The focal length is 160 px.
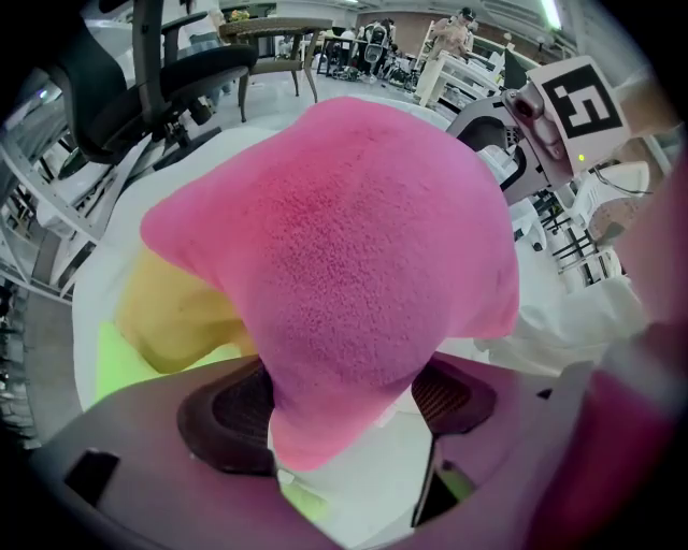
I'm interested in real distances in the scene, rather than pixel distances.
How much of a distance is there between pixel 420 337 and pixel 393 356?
1.1 centimetres

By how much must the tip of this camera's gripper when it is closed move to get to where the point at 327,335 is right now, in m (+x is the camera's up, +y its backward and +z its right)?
(0.035, 0.062, -0.014)

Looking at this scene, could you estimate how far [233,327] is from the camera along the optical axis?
0.615 ft

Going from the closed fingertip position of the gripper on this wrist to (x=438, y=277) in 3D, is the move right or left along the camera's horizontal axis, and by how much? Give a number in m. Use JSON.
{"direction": "right", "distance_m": 0.021}

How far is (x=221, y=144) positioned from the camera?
226 mm

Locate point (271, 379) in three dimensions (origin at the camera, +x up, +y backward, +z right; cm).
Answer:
(-4.6, -6.0, -3.3)

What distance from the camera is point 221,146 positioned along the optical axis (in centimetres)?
22.6

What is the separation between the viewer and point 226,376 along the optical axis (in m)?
0.042

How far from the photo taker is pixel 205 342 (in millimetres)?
165

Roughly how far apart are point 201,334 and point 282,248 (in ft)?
0.748

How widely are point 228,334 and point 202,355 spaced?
0.045 m

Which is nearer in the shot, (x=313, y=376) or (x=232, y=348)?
(x=313, y=376)

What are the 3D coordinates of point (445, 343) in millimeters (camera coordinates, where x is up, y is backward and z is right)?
(-125, -253, 178)

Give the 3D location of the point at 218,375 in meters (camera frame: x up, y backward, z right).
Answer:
(-0.035, -0.042, -0.044)

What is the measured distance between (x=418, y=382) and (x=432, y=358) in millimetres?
17

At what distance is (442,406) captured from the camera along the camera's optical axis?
5.2 cm

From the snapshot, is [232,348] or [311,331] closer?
[311,331]

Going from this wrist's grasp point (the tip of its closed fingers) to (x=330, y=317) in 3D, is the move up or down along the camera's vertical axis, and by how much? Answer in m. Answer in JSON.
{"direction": "up", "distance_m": 0.041}

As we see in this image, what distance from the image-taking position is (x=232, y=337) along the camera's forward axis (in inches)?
7.16

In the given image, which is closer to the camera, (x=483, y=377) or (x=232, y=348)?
(x=483, y=377)

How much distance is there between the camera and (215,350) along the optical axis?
134 mm

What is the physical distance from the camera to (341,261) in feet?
0.147

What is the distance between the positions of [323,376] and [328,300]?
0.029m

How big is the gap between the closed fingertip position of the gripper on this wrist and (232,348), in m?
0.140

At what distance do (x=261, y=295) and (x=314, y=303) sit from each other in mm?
18
